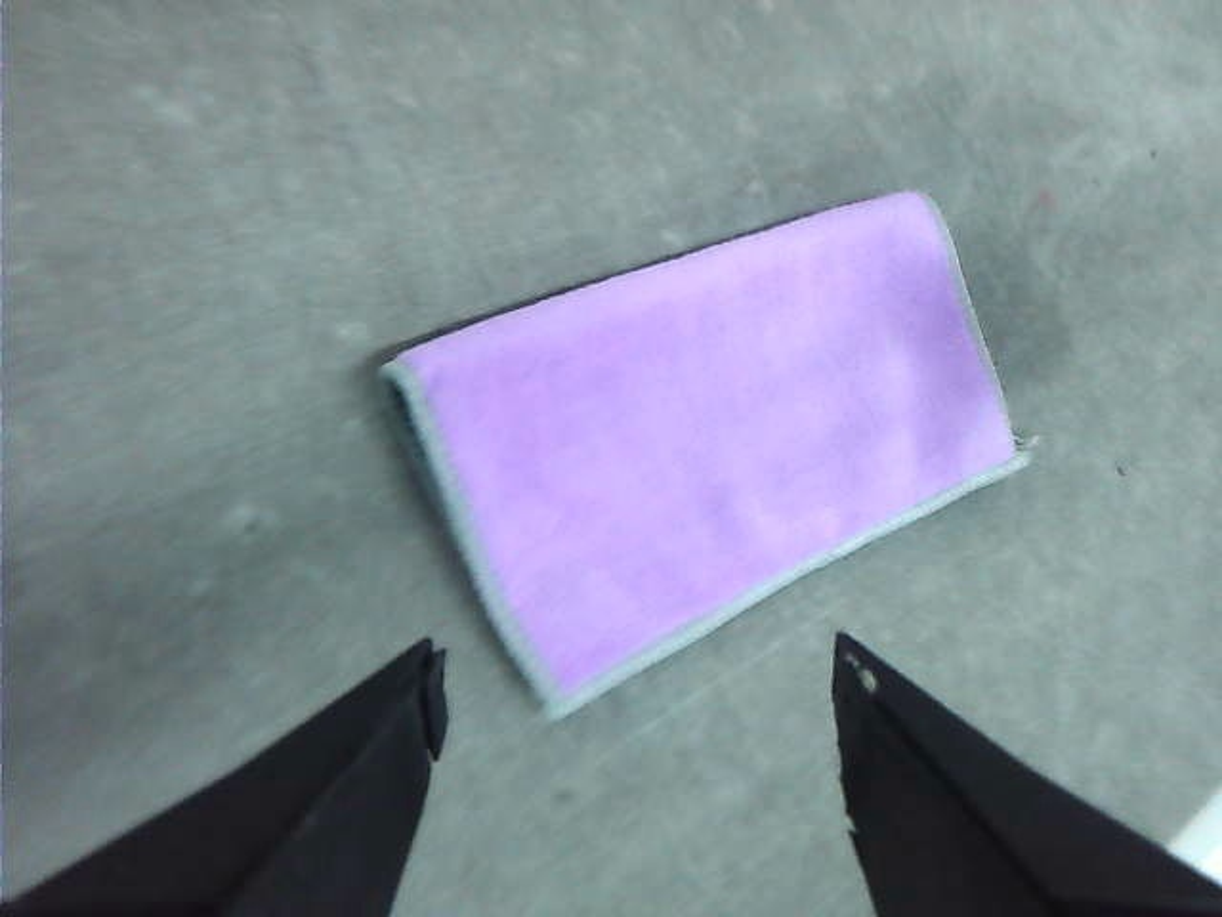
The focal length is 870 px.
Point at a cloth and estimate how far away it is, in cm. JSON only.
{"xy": [676, 434], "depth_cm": 30.7}
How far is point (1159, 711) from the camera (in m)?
0.36
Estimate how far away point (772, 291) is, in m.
0.34
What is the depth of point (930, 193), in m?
0.40
